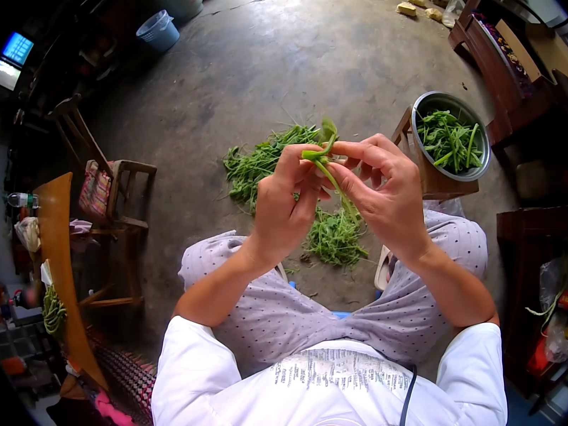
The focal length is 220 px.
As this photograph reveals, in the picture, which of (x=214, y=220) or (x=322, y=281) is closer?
(x=322, y=281)

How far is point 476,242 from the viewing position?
236 mm

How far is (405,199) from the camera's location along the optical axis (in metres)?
0.165

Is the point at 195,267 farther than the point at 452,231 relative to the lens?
Yes

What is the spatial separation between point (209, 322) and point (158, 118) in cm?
117.9

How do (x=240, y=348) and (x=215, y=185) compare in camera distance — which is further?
(x=215, y=185)

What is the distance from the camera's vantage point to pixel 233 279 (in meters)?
0.255

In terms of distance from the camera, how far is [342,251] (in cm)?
77.6

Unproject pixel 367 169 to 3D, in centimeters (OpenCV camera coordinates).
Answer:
(8.9, -4.6, 21.8)

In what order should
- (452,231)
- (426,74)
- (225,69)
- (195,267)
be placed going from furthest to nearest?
1. (225,69)
2. (426,74)
3. (195,267)
4. (452,231)

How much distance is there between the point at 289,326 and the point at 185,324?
0.233 m

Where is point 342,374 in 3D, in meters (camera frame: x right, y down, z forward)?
(0.080, 0.231, 0.240)

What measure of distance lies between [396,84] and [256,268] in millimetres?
1013

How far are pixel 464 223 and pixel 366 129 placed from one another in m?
0.629

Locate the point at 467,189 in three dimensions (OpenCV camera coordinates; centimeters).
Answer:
(52.8, -6.9, 46.3)

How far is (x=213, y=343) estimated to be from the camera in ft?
0.863

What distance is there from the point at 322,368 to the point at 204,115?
108.8 cm

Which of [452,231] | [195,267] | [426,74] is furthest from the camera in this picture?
[426,74]

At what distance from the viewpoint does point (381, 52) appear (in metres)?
0.812

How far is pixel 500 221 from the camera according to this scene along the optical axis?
61.1 cm

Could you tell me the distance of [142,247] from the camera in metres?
0.996

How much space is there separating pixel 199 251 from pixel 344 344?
1.130 feet

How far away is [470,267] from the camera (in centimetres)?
23.4
